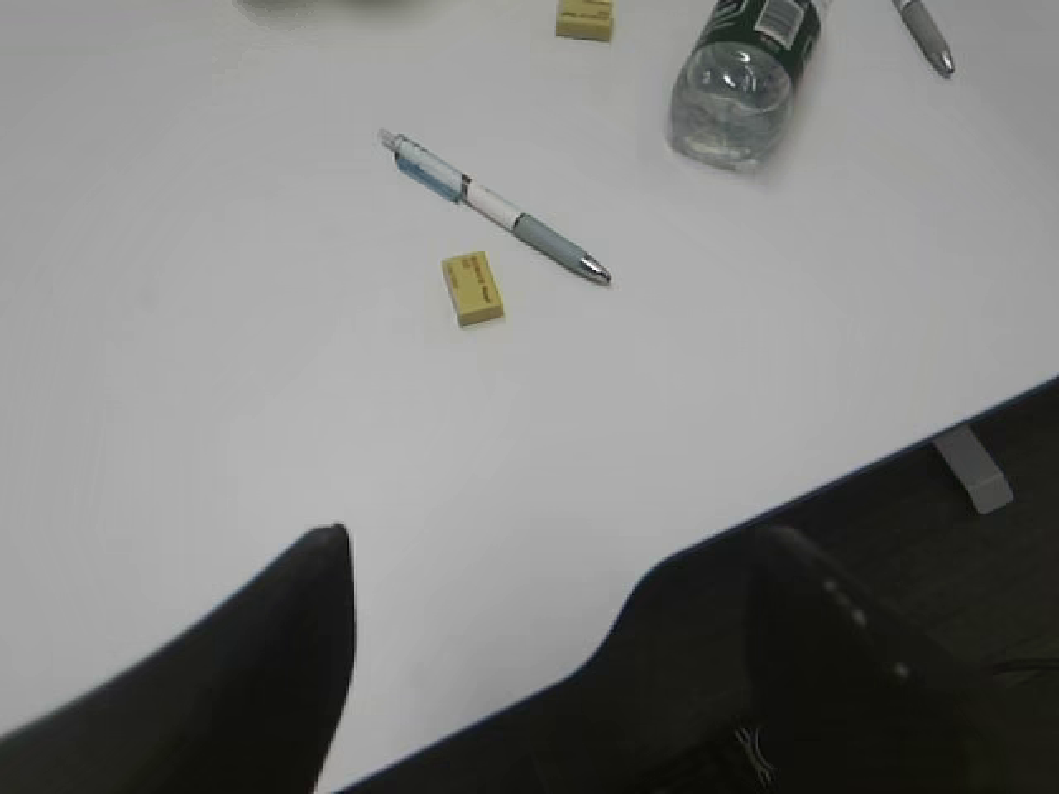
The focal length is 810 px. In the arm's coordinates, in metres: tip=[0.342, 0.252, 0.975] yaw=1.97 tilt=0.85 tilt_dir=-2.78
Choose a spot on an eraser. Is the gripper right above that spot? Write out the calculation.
Eraser: pixel (475, 290)
Where the gripper would land: (512, 713)
Offset right in the image ~ -0.022 m
Offset up in the image ~ 0.181 m
Image right, in the arm's axes = (cos(yaw), sin(yaw)) = (cos(1.97), sin(1.97)) = (-0.389, 0.921)
Image up, in the arm's axes = (-sin(yaw), cos(yaw)) = (-0.921, -0.389)
Move = offset right * image right + offset up * image up = -0.022 * (-0.389, 0.921) + 0.181 * (-0.921, -0.389) = (-0.158, -0.091) m
New position = tip + move = (0.342, 0.252) + (-0.158, -0.091) = (0.184, 0.161) m
Distance to move = sqrt((-0.158)**2 + (-0.091)**2) = 0.182 m
Lined up (within 0.02 m)? 0.182 >= 0.02, so no
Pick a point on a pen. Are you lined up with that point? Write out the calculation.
Pen: pixel (498, 209)
Where the gripper would land: (512, 713)
Offset right in the image ~ -0.012 m
Offset up in the image ~ 0.231 m
Image right, in the arm's axes = (cos(yaw), sin(yaw)) = (cos(1.97), sin(1.97)) = (-0.389, 0.921)
Image up, in the arm's axes = (-sin(yaw), cos(yaw)) = (-0.921, -0.389)
Move = offset right * image right + offset up * image up = -0.012 * (-0.389, 0.921) + 0.231 * (-0.921, -0.389) = (-0.208, -0.101) m
New position = tip + move = (0.342, 0.252) + (-0.208, -0.101) = (0.134, 0.151) m
Distance to move = sqrt((-0.208)**2 + (-0.101)**2) = 0.231 m
Lined up (within 0.02 m)? 0.231 >= 0.02, so no
